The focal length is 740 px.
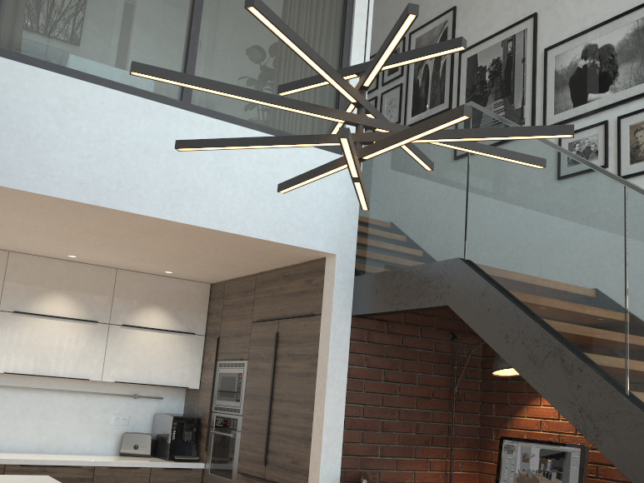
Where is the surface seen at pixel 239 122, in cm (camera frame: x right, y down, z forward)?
(-53, -76, 475)

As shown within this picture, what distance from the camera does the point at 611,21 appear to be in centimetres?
505

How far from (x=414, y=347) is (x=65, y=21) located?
3.08 m

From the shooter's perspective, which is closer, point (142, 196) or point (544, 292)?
point (544, 292)

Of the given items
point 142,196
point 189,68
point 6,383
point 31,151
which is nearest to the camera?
point 31,151

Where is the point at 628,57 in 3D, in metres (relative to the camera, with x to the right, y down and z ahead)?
(2.03, -1.22, 4.87)

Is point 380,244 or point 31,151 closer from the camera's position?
point 31,151

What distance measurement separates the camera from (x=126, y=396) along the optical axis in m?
6.44

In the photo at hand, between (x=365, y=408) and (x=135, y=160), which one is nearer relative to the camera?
(x=135, y=160)

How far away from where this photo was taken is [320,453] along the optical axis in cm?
471

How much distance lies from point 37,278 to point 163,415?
5.15ft

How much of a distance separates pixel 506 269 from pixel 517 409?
1685 mm

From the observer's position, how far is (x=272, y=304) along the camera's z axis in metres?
5.63

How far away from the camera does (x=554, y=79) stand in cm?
540

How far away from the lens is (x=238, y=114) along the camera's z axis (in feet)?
15.7

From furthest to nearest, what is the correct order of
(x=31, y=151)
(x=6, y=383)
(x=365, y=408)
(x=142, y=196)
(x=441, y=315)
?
(x=6, y=383)
(x=441, y=315)
(x=365, y=408)
(x=142, y=196)
(x=31, y=151)

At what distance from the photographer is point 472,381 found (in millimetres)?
5465

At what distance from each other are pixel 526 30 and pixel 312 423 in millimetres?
3410

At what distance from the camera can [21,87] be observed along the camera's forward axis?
4.04m

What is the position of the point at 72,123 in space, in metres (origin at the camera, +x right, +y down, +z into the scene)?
(-1.40, -0.66, 4.16)

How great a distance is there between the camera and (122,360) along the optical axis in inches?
244

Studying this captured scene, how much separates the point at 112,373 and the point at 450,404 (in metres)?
2.79

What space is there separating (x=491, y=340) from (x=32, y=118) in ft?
8.97
